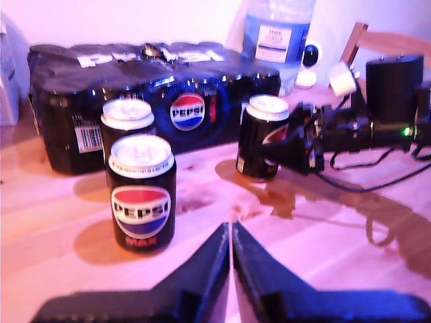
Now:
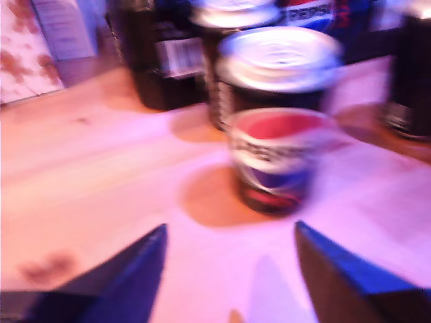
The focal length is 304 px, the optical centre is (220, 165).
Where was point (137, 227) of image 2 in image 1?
[38, 267]
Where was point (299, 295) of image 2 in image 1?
hidden
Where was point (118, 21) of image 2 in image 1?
[38, 110]
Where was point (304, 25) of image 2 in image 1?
[182, 121]
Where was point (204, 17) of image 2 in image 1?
[102, 120]
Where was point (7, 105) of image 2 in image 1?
out of view
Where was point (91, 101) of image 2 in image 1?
[8, 165]
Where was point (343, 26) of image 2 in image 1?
[213, 121]
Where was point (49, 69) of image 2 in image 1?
out of view
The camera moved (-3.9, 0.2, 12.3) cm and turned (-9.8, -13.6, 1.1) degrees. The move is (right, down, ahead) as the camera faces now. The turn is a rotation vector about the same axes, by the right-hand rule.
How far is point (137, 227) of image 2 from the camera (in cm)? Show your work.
In image 1: (38, 267)
Lens distortion: small
Without the rotation = (38, 267) rotated by (9.8, 13.6, -1.1) degrees = (131, 207)
Shift in y = 207 - 227 = -20 px
Pixels from centre = 207 - 165 = 42 px
Depth = (focal length · move down - pixels from centre · move ahead) / shift = (304 · 0.2 - 42 · 12.3) / (-20) = (60.8 - 516.6) / (-20) = -455.8 / (-20) = 22.8 cm
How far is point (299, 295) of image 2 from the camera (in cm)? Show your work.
In image 1: hidden, so can't triangulate
Depth ≈ 17.9 cm
